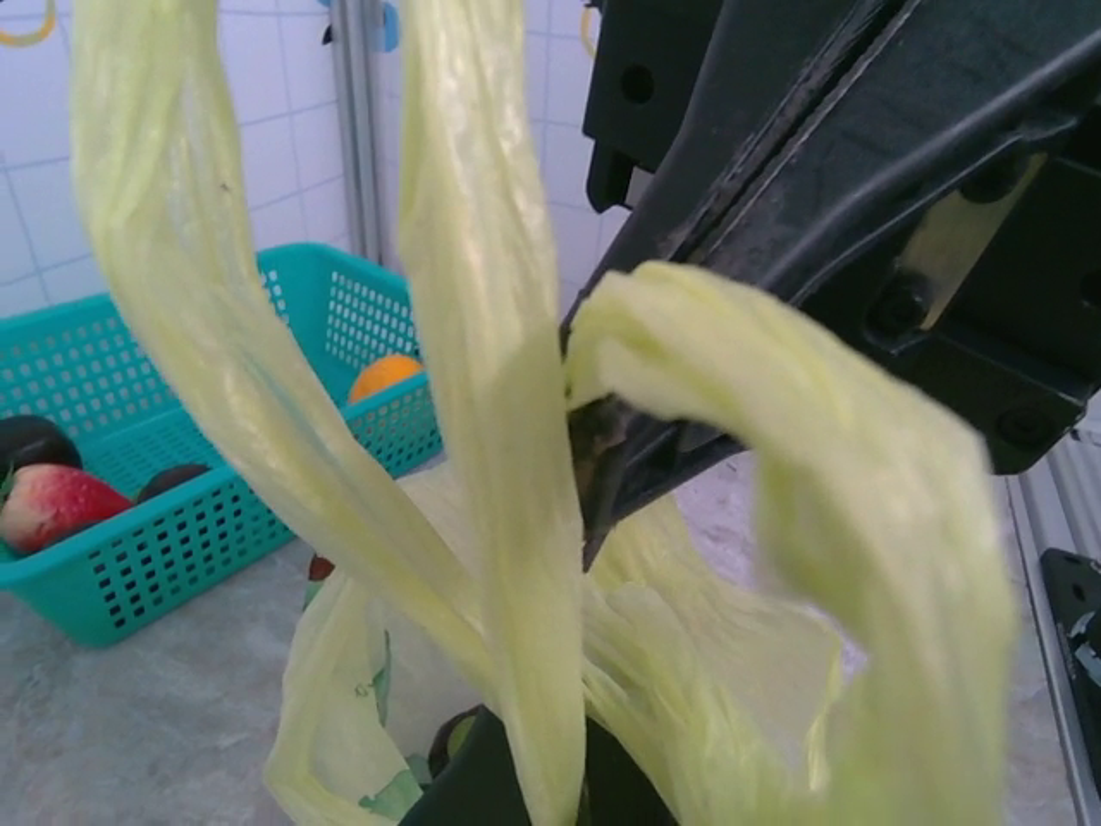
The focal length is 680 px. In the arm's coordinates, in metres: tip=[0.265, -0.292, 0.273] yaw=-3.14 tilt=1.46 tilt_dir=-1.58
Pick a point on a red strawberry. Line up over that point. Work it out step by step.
Red strawberry: at (47, 499)
Spot straight below the gripper: (557, 648)
Gap right in the picture ≈ -0.294 m
Gap up in the picture ≈ 0.248 m
Picture right, in the arm's axes = (cos(yaw), sin(yaw)) = (cos(-3.14), sin(-3.14)) = (-1.000, -0.002)
Picture up, in the arm's axes = (-sin(yaw), cos(yaw)) = (0.002, -1.000)
Move = gap right · picture right + gap up · picture up = -0.294 · (-1.000, -0.002) + 0.248 · (0.002, -1.000) = (0.294, -0.247) m
Target = tip + move = (0.265, -0.292) + (0.294, -0.247) = (0.559, -0.539) m
Distance to move = √(0.294² + (-0.247)²) = 0.384 m
Lined up to begin with (within 0.02 m)? 0.384 ≥ 0.02, so no
